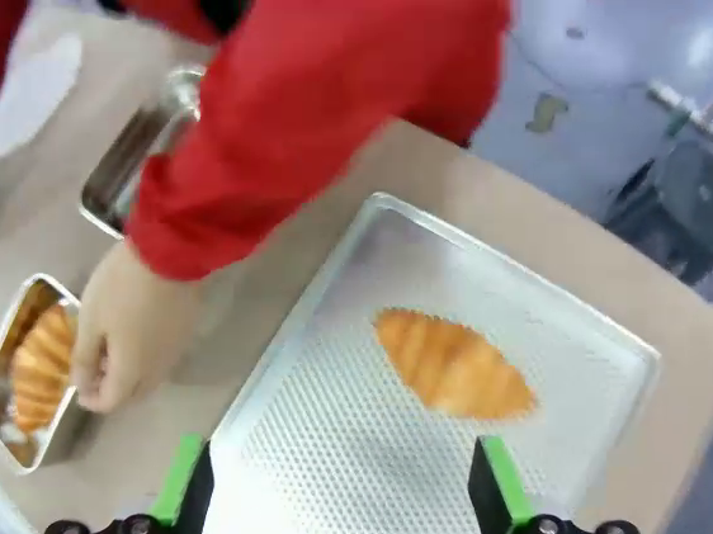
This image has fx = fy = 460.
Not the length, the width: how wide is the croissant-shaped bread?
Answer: I'd estimate 67 millimeters.
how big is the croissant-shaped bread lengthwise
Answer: It's about 136 millimeters long.
